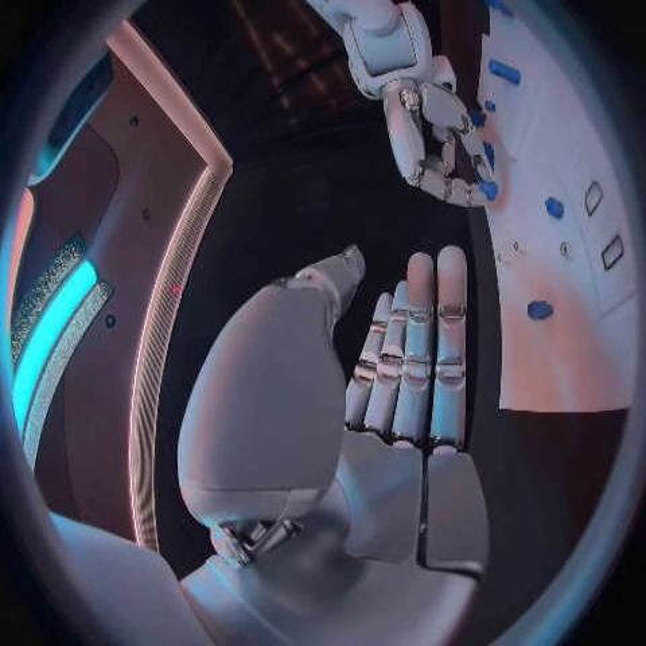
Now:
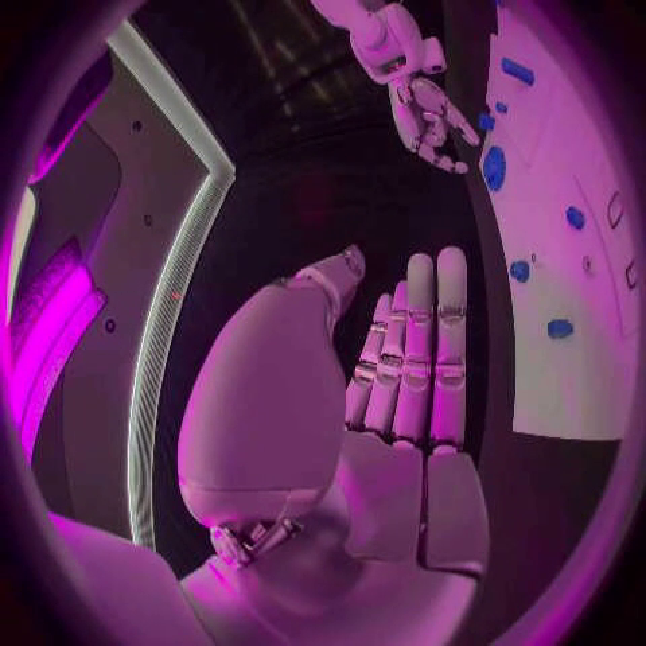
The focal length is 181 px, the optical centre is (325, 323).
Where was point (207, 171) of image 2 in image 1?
[205, 164]
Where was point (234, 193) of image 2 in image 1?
[232, 186]
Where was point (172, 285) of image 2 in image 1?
[171, 279]
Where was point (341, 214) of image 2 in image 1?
[338, 209]
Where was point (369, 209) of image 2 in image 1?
[366, 204]
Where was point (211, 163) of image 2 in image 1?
[209, 156]
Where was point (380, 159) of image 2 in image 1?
[377, 154]
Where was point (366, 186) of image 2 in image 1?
[364, 181]
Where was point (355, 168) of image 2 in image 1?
[353, 163]
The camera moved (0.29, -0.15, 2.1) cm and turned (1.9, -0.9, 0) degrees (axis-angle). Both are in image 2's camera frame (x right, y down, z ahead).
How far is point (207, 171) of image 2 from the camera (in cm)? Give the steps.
Match in image 1: (205, 164)
Lens distortion: too large to triangulate
Depth ≈ 105.5 cm
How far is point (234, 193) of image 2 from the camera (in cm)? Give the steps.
Match in image 1: (232, 186)
Lens distortion: too large to triangulate
Depth ≈ 118.5 cm
